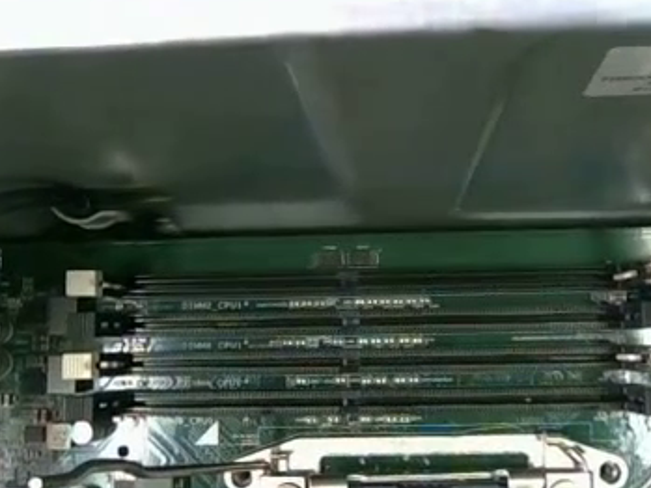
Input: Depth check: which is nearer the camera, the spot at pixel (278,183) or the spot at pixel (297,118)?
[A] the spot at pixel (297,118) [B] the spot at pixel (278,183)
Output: A
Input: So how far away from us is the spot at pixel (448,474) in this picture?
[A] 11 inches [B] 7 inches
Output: B
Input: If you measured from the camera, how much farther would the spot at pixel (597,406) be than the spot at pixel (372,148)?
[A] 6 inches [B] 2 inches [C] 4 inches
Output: B
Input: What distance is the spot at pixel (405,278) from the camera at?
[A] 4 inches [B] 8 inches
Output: B
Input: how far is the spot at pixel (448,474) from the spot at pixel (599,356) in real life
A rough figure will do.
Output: 2 inches
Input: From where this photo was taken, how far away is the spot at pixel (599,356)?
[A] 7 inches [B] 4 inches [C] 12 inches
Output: A
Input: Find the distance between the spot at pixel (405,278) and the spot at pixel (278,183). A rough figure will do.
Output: 2 inches
